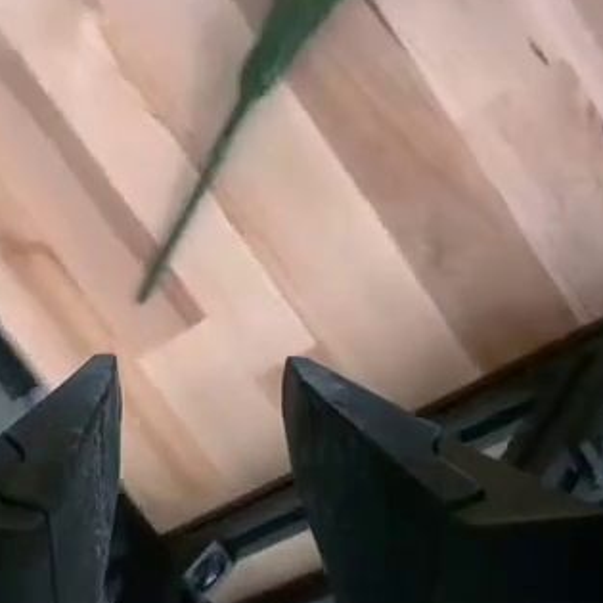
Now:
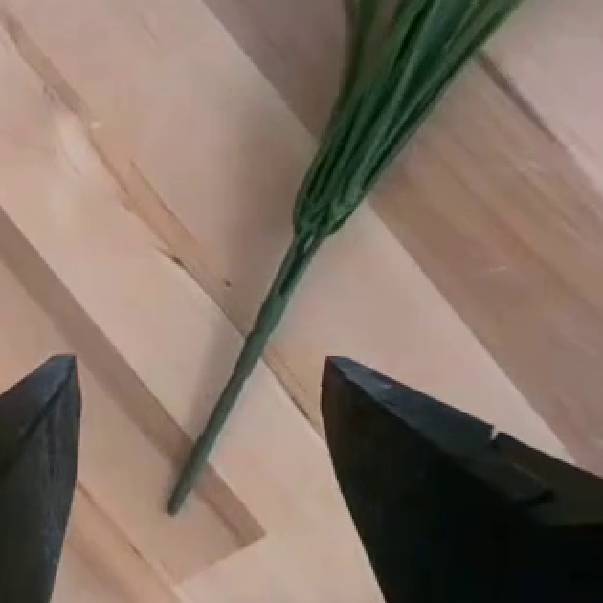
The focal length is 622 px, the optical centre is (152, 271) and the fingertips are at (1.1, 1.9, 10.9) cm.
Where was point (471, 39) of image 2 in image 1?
out of view
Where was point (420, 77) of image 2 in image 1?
out of view
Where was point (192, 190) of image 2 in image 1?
[171, 67]
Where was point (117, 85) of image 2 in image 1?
out of view
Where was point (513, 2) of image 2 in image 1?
out of view
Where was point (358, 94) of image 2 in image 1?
[285, 1]
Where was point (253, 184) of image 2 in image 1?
[212, 64]
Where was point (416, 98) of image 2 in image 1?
[317, 6]
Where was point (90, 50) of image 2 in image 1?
out of view
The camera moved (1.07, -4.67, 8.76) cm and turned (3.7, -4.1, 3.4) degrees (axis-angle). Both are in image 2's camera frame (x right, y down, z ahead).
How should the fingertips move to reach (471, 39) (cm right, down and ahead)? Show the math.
Match in image 1: out of view, so can't triangulate
Depth ≈ 13.5 cm
Right of the camera = (x - centre x) · depth / focal length = (471 - 152) · 13.5 / 622 = 6.9 cm
Down from the camera = (y - centre y) · depth / focal length = (39 - 271) · 13.5 / 622 = -5.0 cm
From the fingertips = (right, down, depth) - fingertips = (6.9, -5.0, 13.5) - (1.1, 1.9, 10.9) = (5.8, -6.9, 2.6) cm
Between the fingers? no
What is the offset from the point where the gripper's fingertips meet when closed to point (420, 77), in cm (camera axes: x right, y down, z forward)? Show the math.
Match in image 1: out of view, so can't triangulate
Depth ≈ 14.0 cm
Right of the camera = (x - centre x) · depth / focal length = (420 - 152) · 14.0 / 622 = 6.0 cm
Down from the camera = (y - centre y) · depth / focal length = (77 - 271) · 14.0 / 622 = -4.4 cm
From the fingertips = (right, down, depth) - fingertips = (6.0, -4.4, 14.0) - (1.1, 1.9, 10.9) = (4.9, -6.3, 3.1) cm
Between the fingers? no
